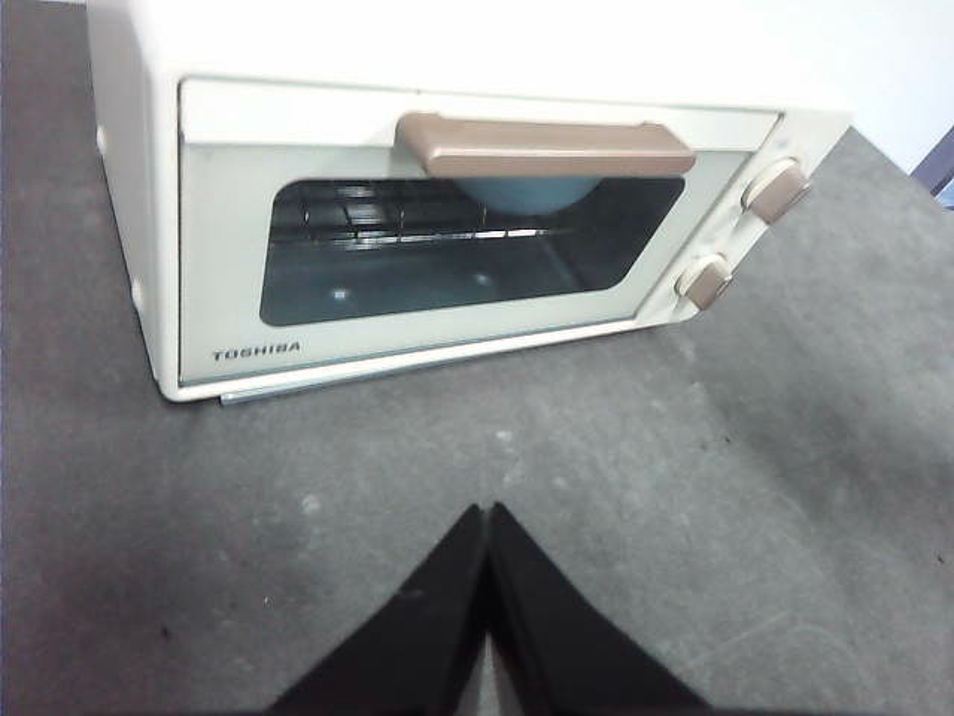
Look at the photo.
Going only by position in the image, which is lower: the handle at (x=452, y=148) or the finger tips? the finger tips
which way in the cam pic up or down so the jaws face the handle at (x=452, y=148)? up
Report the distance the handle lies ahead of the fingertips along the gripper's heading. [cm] 15.0
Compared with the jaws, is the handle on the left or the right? left
